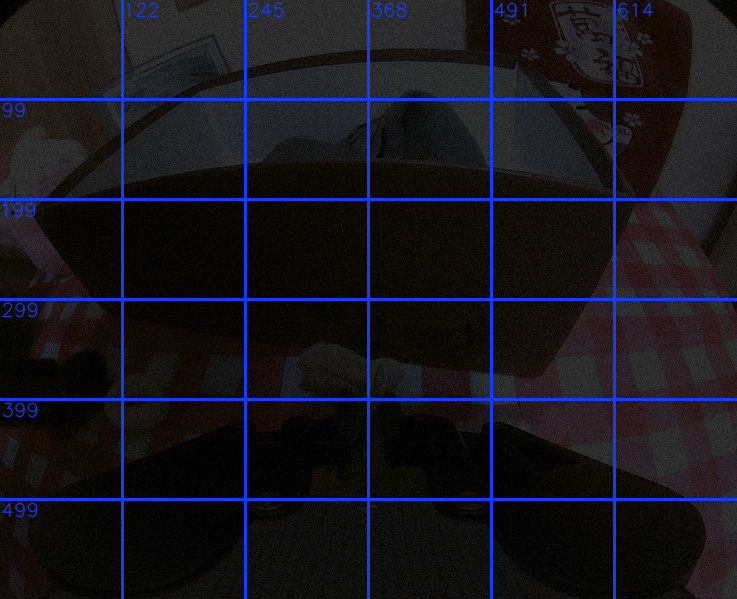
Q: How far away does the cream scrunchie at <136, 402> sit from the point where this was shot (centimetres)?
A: 18.4 cm
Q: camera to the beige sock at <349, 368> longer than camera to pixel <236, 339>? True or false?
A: false
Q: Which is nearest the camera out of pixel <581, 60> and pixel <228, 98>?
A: pixel <581, 60>
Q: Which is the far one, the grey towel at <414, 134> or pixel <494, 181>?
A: the grey towel at <414, 134>
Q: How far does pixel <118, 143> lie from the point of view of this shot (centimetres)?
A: 21.4 cm
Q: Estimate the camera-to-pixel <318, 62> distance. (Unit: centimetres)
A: 25.9 cm
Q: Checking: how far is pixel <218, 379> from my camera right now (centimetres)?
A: 19.5 cm
